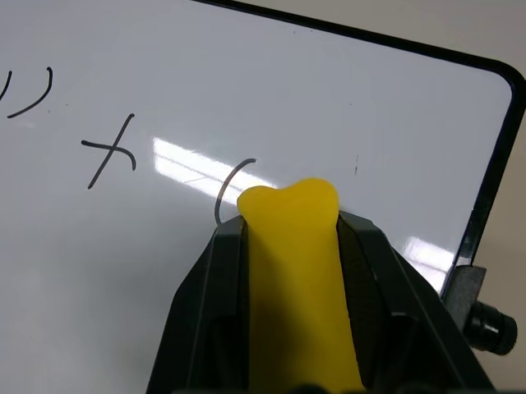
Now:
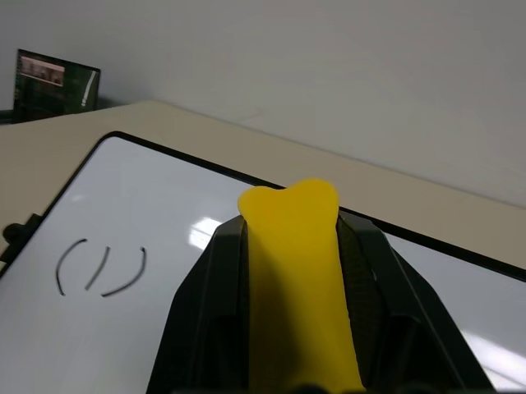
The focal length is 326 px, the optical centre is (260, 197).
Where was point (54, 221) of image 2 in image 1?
out of view
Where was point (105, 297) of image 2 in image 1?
[11, 117]
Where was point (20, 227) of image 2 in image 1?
out of view
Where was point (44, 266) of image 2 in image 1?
out of view
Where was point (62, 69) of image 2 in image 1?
out of view
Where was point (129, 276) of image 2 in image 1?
[35, 93]
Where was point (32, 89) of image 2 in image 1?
out of view
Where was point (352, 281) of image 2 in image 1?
on the gripper
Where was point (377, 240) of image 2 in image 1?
on the gripper
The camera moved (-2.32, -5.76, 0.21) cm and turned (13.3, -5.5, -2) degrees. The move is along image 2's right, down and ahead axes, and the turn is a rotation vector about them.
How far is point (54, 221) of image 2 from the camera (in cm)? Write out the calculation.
Match in image 1: out of view, so can't triangulate
Depth by eye ≈ 20.0 cm
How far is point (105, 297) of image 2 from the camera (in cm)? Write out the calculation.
Match in image 1: (11, 117)
Lens distortion: small
Without the rotation = (11, 117) rotated by (-13.3, 5.5, 2) degrees = (65, 190)
Disparity in y = 190 − 297 = -107 px
Pixels from centre = 190 − 197 = -7 px
Depth = (focal length × move down − pixels from centre × move ahead) / disparity = (326 × (-5.76) − (-7) × 0.21) / (-107) = (-1877.76 − (-1.47)) / (-107) = -1876.29 / (-107) = 17.5 cm
